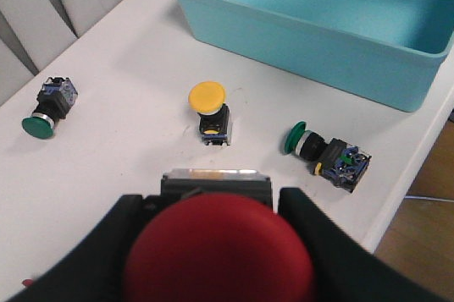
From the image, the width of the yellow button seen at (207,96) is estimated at thirty-six millimetres.
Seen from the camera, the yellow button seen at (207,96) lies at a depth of four hundred eight millimetres.
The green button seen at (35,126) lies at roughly four hundred eighty-four millimetres from the camera.
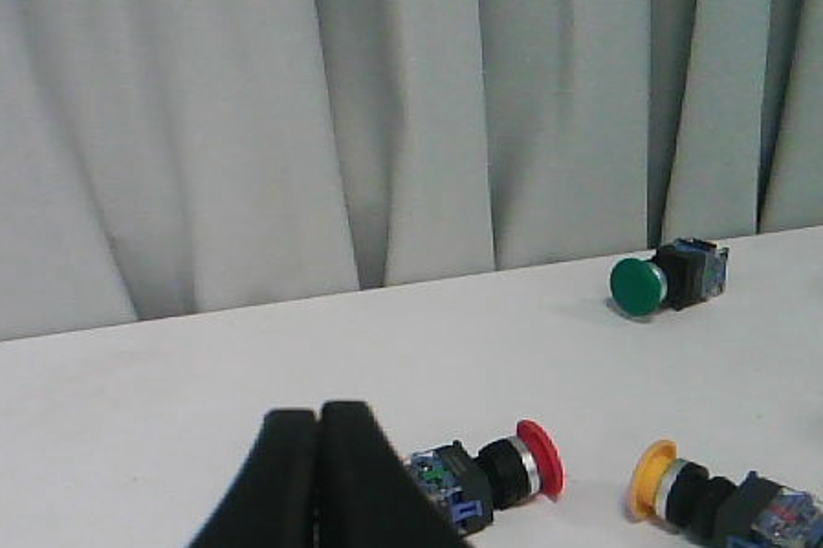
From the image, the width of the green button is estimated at thirty-four millimetres.
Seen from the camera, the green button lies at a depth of five hundred sixty-nine millimetres.
